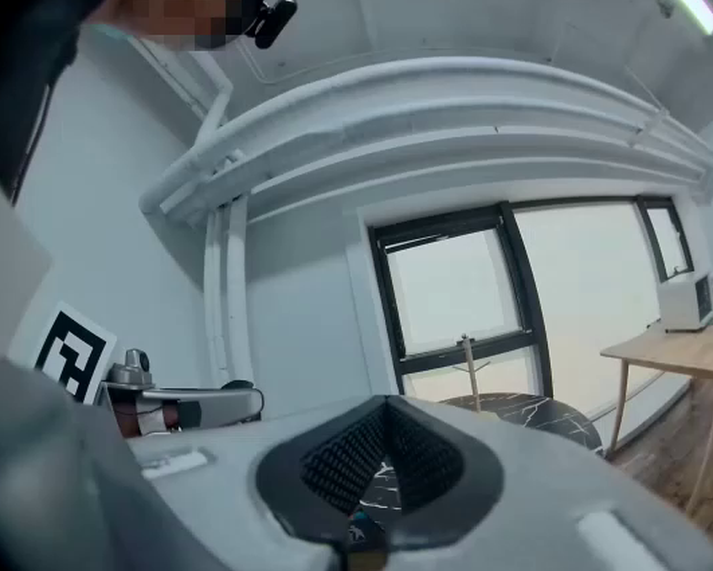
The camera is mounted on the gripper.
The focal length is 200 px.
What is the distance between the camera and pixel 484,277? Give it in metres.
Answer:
1.165 m
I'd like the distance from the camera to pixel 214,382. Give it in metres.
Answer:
0.881 m
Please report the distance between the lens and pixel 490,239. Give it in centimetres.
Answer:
118.0 cm
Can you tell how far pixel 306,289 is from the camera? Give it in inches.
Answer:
41.8 in
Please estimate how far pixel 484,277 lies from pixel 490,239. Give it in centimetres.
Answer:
27.5 cm
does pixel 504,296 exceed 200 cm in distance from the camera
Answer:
no
